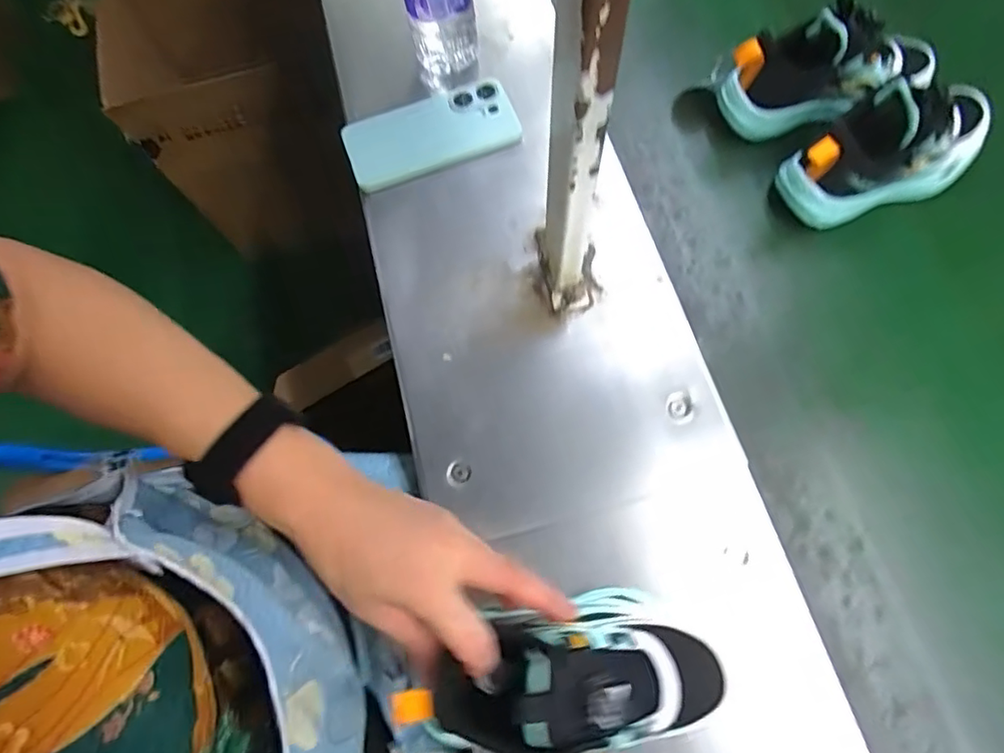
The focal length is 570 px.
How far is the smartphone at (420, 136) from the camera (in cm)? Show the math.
Opposite edges: (350, 161), (513, 106)
Real size across the line of sight ≈ 16.5 cm
Size in the image = √((513 − 350)² + (161 − 106)²) = 172 px
Distance = focal length × real size / size in the image = 570 × 16.5 / 172 = 54.7 cm
